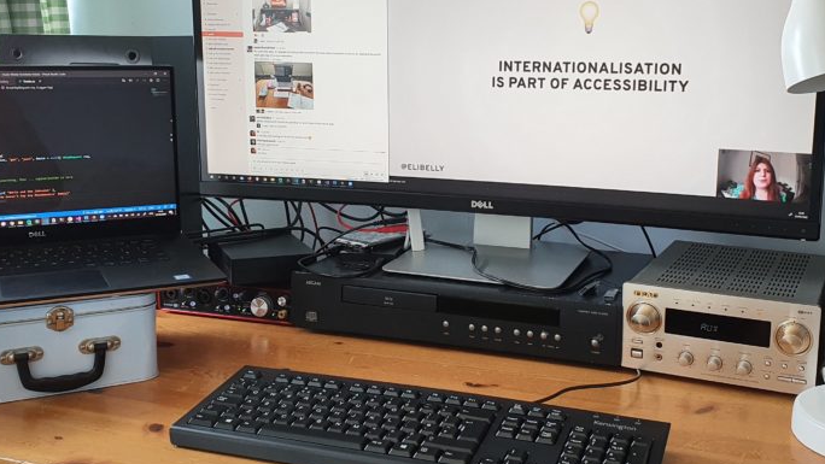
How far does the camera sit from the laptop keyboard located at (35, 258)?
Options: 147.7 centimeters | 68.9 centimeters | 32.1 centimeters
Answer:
147.7 centimeters
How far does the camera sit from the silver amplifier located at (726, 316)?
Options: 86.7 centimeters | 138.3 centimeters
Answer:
138.3 centimeters
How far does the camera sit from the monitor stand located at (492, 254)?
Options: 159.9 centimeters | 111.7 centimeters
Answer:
159.9 centimeters
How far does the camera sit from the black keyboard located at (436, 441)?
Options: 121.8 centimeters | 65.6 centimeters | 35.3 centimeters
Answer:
121.8 centimeters
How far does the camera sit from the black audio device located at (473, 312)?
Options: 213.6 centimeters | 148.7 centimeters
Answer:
148.7 centimeters
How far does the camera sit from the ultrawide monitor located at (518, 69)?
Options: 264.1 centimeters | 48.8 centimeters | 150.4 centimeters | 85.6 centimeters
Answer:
150.4 centimeters
